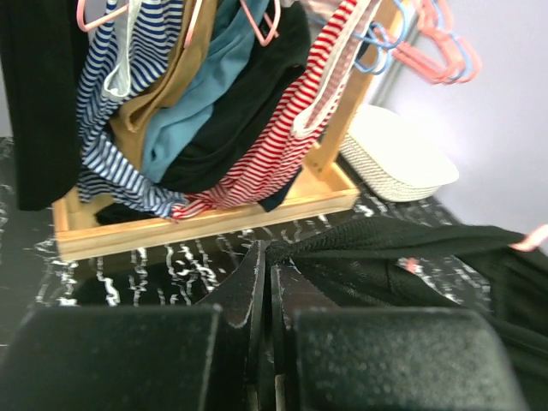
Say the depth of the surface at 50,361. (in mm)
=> About 32 mm from the camera.
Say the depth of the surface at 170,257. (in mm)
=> About 549 mm from the camera.
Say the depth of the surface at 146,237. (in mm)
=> About 537 mm from the camera.
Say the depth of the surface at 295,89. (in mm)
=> About 397 mm from the camera.
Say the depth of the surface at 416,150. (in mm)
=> About 945 mm from the camera.
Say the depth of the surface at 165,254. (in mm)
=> About 550 mm from the camera.
